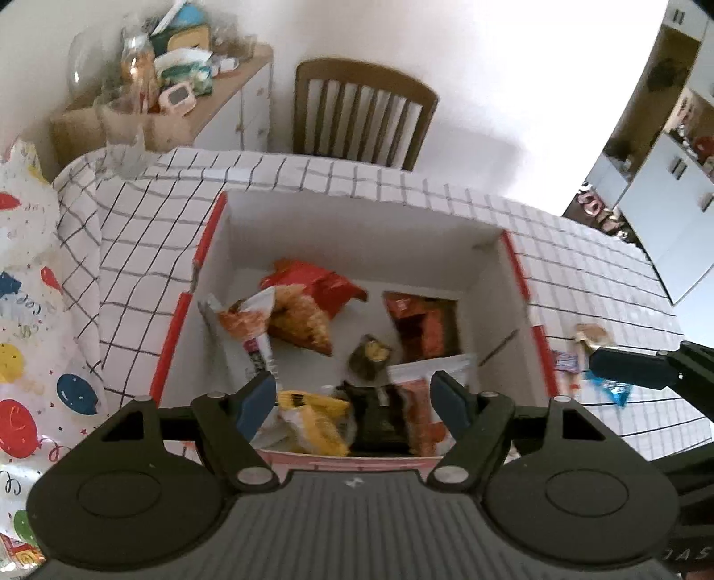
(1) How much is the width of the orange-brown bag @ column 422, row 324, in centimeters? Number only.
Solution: 5.4
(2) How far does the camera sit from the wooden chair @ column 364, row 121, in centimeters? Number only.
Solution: 95.4
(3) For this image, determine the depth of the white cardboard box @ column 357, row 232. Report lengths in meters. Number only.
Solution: 0.306
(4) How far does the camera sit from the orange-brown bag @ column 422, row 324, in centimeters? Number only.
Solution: 27.2
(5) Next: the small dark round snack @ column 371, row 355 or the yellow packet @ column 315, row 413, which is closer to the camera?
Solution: yellow packet
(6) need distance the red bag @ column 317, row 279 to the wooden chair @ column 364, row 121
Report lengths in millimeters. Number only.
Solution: 876
